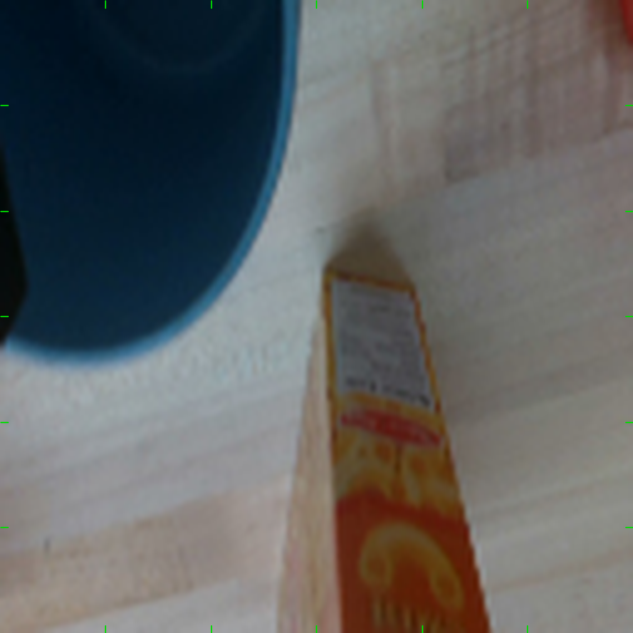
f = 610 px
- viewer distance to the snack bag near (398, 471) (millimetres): 145
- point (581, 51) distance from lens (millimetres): 187
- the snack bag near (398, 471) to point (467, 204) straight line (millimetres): 83
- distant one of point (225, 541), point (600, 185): point (225, 541)
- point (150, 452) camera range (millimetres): 220
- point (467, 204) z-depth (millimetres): 199
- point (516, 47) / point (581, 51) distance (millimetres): 20
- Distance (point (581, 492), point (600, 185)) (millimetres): 92
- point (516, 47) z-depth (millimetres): 185
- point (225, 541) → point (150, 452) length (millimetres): 40
